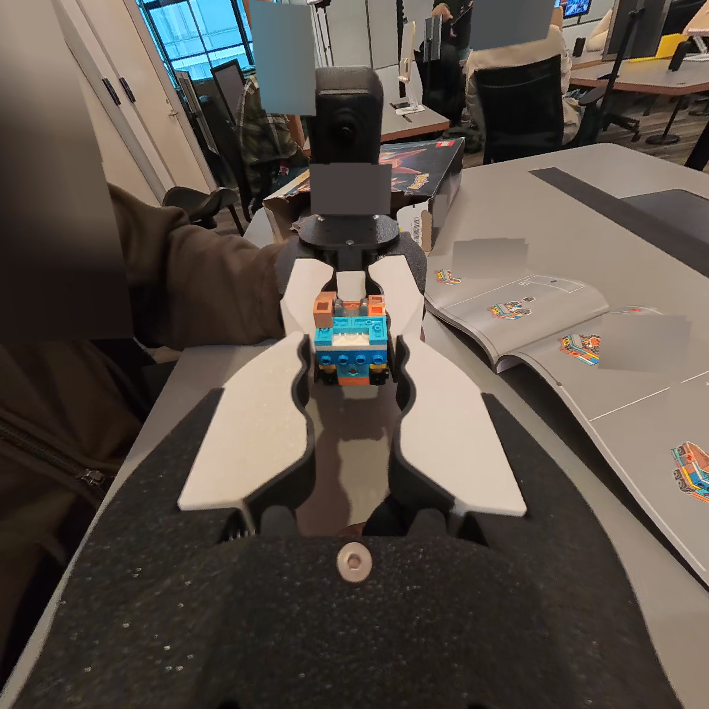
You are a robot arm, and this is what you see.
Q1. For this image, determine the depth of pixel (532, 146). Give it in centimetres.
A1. Looks like 176.2 cm.

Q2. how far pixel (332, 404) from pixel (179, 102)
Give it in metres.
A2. approx 4.397 m

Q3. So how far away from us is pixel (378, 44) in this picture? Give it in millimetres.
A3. The depth is 4721 mm.

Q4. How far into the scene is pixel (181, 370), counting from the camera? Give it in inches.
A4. Its depth is about 13.0 in.

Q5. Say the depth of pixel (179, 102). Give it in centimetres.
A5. About 317.0 cm from the camera.

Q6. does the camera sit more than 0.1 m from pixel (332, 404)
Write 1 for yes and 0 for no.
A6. 1

